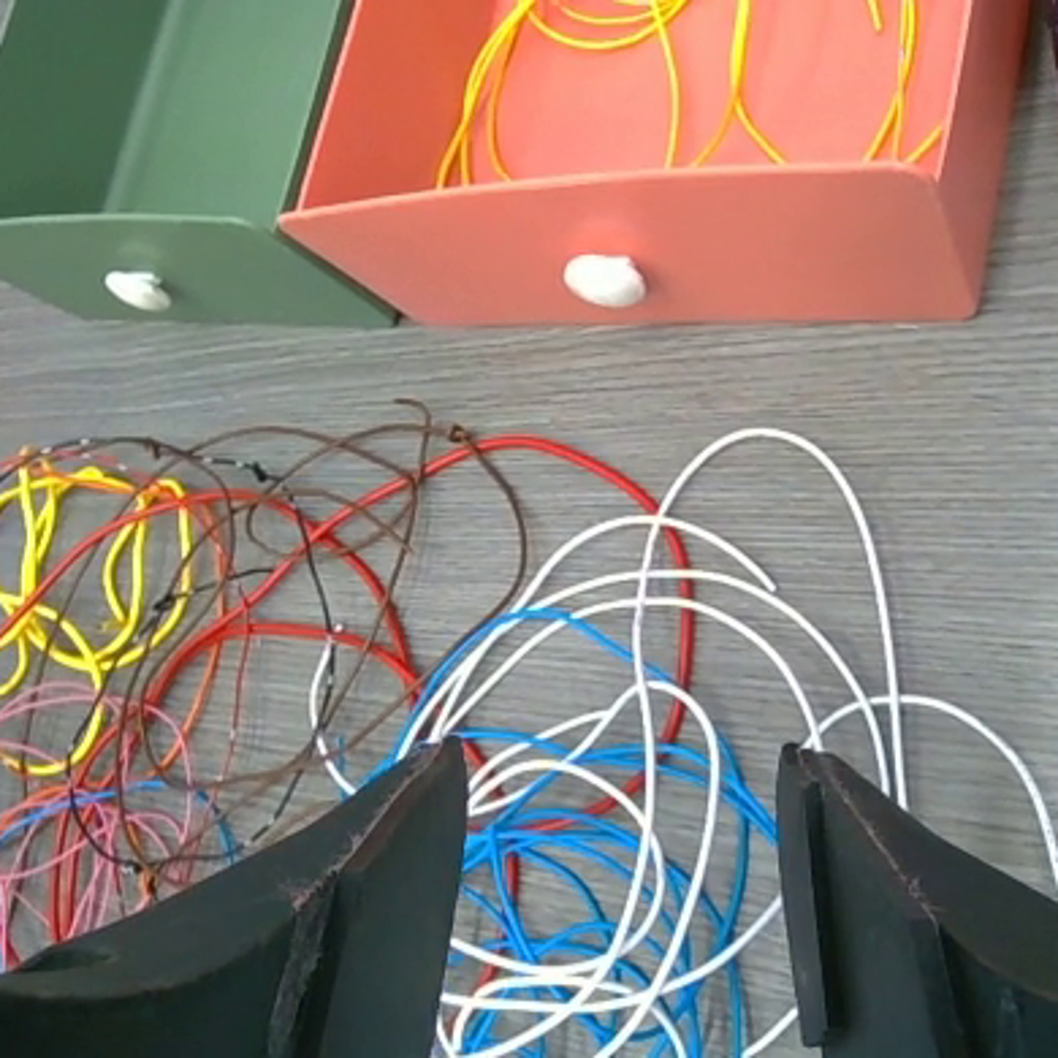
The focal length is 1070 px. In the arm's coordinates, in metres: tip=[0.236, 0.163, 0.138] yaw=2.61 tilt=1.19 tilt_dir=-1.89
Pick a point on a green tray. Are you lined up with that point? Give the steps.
Green tray: at (139, 136)
Where the gripper would land if it went straight down: (868, 842)
Error right in the picture ≈ -0.292 m
Error up in the picture ≈ 0.301 m
Picture right, in the arm's axes = (cos(yaw), sin(yaw)) = (cos(2.61), sin(2.61)) = (-0.862, 0.507)
Picture up, in the arm's axes = (-sin(yaw), cos(yaw)) = (-0.507, -0.862)
Move = error right · picture right + error up · picture up = -0.292 · (-0.862, 0.507) + 0.301 · (-0.507, -0.862) = (0.099, -0.408) m
Goal = tip + move = (0.236, 0.163) + (0.099, -0.408) = (0.335, -0.245) m
Distance to move = √(0.099² + (-0.408)²) = 0.420 m
Lined up (within 0.02 m)? 0.420 ≥ 0.02, so no
